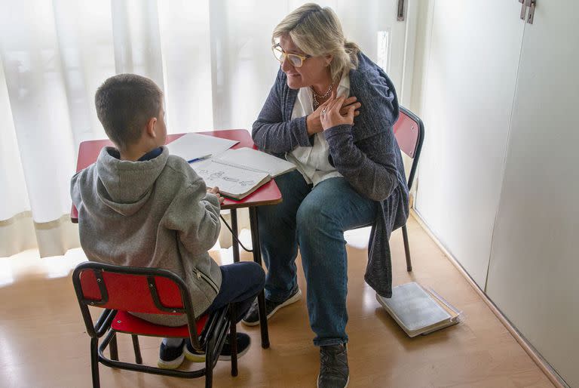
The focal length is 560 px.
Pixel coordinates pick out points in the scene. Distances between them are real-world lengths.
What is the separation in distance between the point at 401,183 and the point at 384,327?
56 cm

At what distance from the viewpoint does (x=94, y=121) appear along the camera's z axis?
2.33 metres

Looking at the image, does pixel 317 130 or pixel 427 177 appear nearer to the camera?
pixel 317 130

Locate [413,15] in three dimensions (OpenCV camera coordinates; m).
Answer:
(0.56, -0.80, 2.51)

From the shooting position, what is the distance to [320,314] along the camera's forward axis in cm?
179

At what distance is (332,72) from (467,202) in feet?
2.89

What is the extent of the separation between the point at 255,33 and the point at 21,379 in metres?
1.56

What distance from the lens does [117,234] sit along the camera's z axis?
4.34 ft

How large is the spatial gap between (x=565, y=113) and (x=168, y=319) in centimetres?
127

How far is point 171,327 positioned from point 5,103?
4.52ft

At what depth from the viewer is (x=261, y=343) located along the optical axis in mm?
1974

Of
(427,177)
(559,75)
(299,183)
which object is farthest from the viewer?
(427,177)

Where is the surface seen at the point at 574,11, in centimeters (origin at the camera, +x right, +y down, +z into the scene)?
(80, -51, 156)

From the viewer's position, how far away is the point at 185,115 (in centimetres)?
239

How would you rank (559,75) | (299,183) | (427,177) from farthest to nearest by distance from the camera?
(427,177) → (299,183) → (559,75)

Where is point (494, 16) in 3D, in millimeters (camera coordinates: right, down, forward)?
(724, -628, 1969)

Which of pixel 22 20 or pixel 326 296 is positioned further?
pixel 22 20

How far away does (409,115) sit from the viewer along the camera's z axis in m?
2.11

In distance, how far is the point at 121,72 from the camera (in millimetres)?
2248

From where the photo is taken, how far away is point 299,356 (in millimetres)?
1920

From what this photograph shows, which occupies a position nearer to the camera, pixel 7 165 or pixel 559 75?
pixel 559 75

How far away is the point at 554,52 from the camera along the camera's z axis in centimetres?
166

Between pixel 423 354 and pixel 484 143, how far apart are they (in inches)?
32.0
